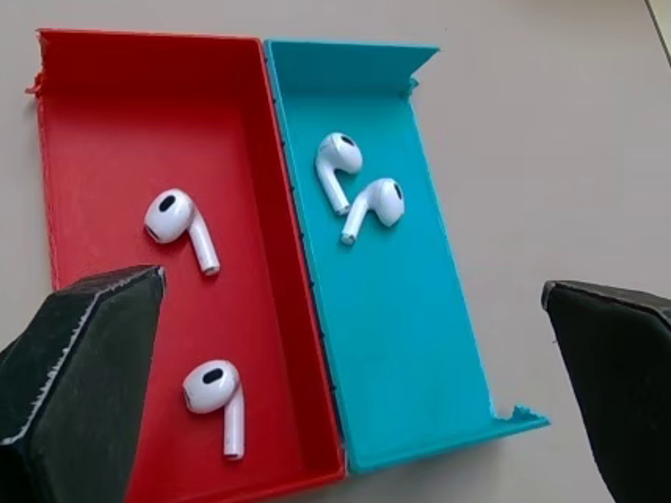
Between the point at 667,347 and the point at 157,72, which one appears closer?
the point at 667,347

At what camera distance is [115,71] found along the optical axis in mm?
205

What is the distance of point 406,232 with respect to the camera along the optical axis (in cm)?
24.1

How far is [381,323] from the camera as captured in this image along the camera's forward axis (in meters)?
0.225

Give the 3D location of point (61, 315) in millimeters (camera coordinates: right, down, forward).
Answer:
(-32, 7, 71)

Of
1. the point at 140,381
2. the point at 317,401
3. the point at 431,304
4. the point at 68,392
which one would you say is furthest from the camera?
the point at 431,304

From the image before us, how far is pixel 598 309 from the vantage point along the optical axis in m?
0.087

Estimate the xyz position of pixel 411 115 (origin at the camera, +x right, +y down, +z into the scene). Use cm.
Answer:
(3.2, -5.7, 26.1)

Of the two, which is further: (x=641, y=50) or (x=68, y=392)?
(x=641, y=50)

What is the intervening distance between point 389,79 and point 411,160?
0.112 ft

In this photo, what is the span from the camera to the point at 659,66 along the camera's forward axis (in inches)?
13.24

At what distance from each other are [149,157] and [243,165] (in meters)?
0.033

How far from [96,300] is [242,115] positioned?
0.543 ft

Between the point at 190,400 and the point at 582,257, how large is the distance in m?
0.176

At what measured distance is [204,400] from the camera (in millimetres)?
184

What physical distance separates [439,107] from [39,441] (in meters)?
0.237

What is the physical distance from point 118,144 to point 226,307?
0.224 feet

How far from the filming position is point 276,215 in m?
0.205

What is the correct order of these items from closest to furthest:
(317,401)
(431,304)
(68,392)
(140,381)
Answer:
(68,392) → (140,381) → (317,401) → (431,304)

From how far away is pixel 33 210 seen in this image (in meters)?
0.196

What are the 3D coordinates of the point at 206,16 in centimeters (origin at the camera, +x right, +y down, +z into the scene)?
(-5.1, -9.4, 24.4)

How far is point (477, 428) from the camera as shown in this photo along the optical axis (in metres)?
0.220

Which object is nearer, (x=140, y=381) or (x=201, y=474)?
(x=140, y=381)
